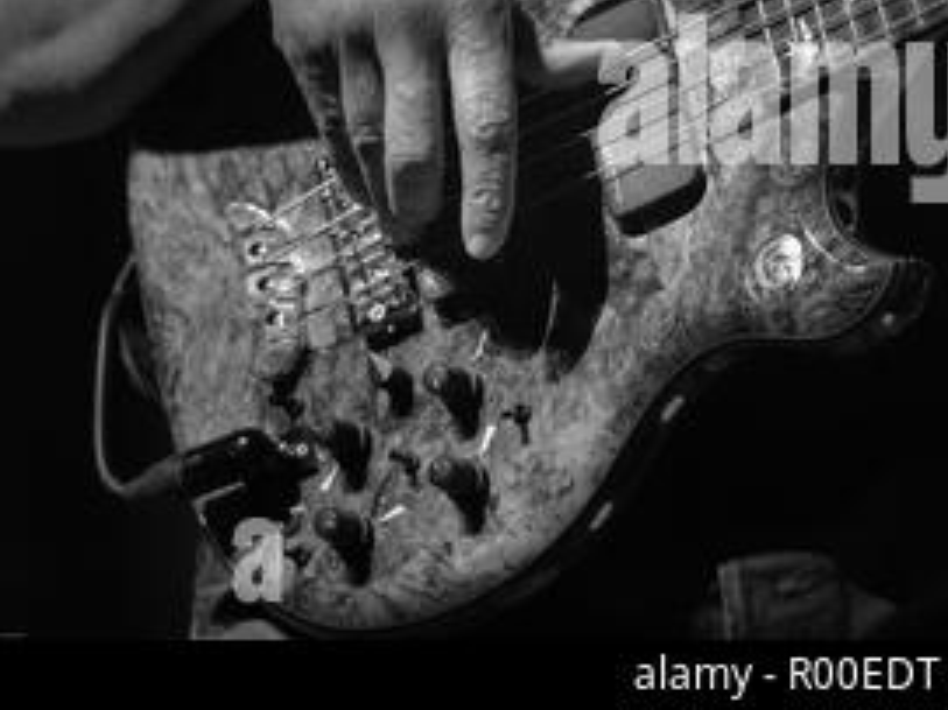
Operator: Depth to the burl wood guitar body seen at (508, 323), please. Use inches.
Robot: 45.4 in
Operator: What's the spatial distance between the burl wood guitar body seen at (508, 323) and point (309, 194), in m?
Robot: 0.113 m
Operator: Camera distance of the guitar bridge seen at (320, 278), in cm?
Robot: 119.5 cm
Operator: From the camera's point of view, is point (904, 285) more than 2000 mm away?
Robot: nope
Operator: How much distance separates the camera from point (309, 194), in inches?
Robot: 47.3 in
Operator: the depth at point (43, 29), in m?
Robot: 1.226 m
